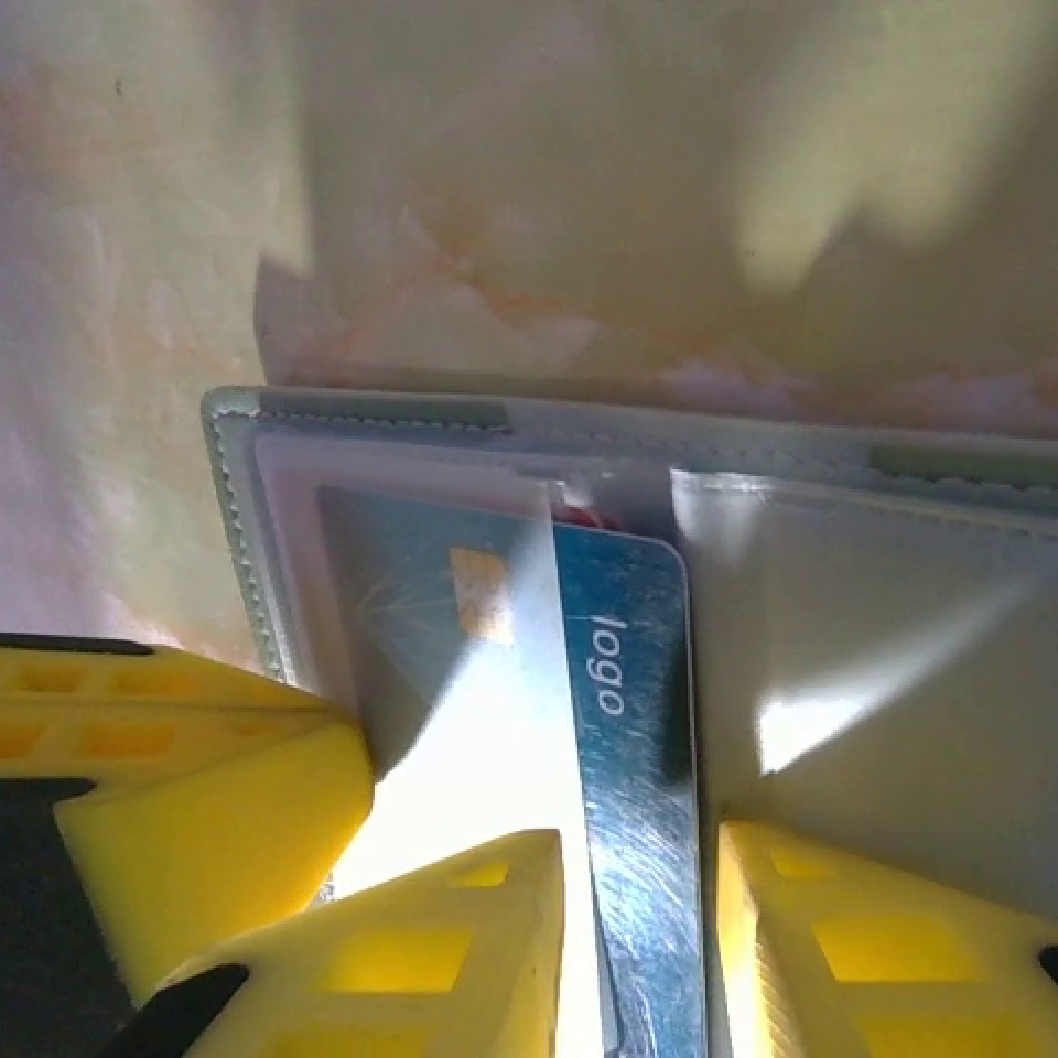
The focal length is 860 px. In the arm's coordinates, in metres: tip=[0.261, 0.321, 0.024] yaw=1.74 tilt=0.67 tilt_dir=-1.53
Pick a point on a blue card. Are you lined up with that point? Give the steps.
Blue card: at (631, 728)
Spot straight below the gripper: (666, 843)
Error right in the picture ≈ -0.004 m
Error up in the picture ≈ 0.014 m
Picture right, in the arm's axes = (cos(yaw), sin(yaw)) = (cos(1.74), sin(1.74)) = (-0.168, 0.986)
Picture up, in the arm's axes = (-sin(yaw), cos(yaw)) = (-0.986, -0.168)
Move = error right × picture right + error up × picture up = -0.004 × (-0.168, 0.986) + 0.014 × (-0.986, -0.168) = (-0.013, -0.006) m
New position = tip + move = (0.261, 0.321) + (-0.013, -0.006) = (0.248, 0.315) m
Length of the move = √((-0.013)² + (-0.006)²) = 0.014 m
Lined up (within 0.02 m)? 0.014 < 0.02, so yes
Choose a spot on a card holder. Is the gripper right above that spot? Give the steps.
Card holder: at (1017, 706)
Spot straight below the gripper: (666, 843)
Error right in the picture ≈ 0.033 m
Error up in the picture ≈ 0.027 m
Picture right, in the arm's axes = (cos(yaw), sin(yaw)) = (cos(1.74), sin(1.74)) = (-0.168, 0.986)
Picture up, in the arm's axes = (-sin(yaw), cos(yaw)) = (-0.986, -0.168)
Move = error right × picture right + error up × picture up = 0.033 × (-0.168, 0.986) + 0.027 × (-0.986, -0.168) = (-0.032, 0.028) m
New position = tip + move = (0.261, 0.321) + (-0.032, 0.028) = (0.229, 0.349) m
Length of the move = √((-0.032)² + 0.028²) = 0.043 m
Lined up (within 0.02 m)? 0.043 ≥ 0.02, so no
